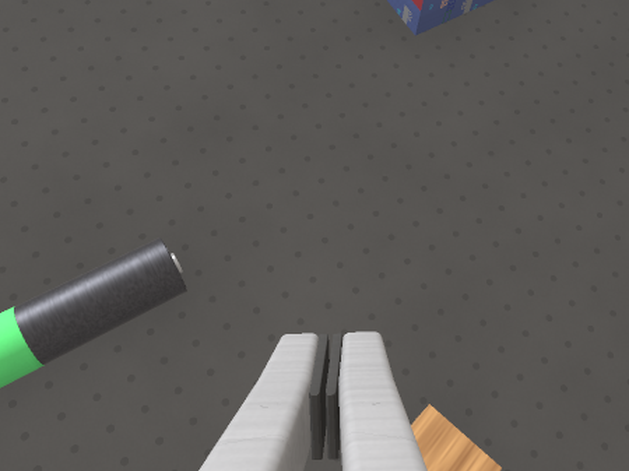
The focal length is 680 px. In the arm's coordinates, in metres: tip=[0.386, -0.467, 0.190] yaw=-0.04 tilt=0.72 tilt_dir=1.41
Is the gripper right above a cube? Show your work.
Cube: at (453, 460)
Spot straight below the gripper: (321, 432)
Gap right in the image ≈ 0.037 m
Gap up in the image ≈ -0.012 m
Image right, in the arm's axes = (cos(yaw), sin(yaw)) = (cos(-0.04), sin(-0.04)) = (0.999, -0.040)
Image up, in the arm's axes = (-sin(yaw), cos(yaw)) = (0.040, 0.999)
Move = gap right × image right + gap up × image up = 0.037 × (0.999, -0.040) + (-0.012) × (0.040, 0.999) = (0.036, -0.013) m
Goal = tip + move = (0.386, -0.467) + (0.036, -0.013) = (0.422, -0.480) m
Length of the move = √(0.036² + (-0.013)²) = 0.038 m
Lined up (within 0.02 m)? 0.038 ≥ 0.02, so no
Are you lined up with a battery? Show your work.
Battery: at (64, 319)
Spot straight below the gripper: (321, 432)
Gap right in the image ≈ -0.080 m
Gap up in the image ≈ 0.032 m
Image right, in the arm's axes = (cos(yaw), sin(yaw)) = (cos(-0.04), sin(-0.04)) = (0.999, -0.040)
Image up, in the arm's axes = (-sin(yaw), cos(yaw)) = (0.040, 0.999)
Move = gap right × image right + gap up × image up = -0.080 × (0.999, -0.040) + 0.032 × (0.040, 0.999) = (-0.079, 0.035) m
Goal = tip + move = (0.386, -0.467) + (-0.079, 0.035) = (0.307, -0.432) m
Length of the move = √((-0.079)² + 0.035²) = 0.086 m
Lined up (within 0.02 m)? 0.086 ≥ 0.02, so no
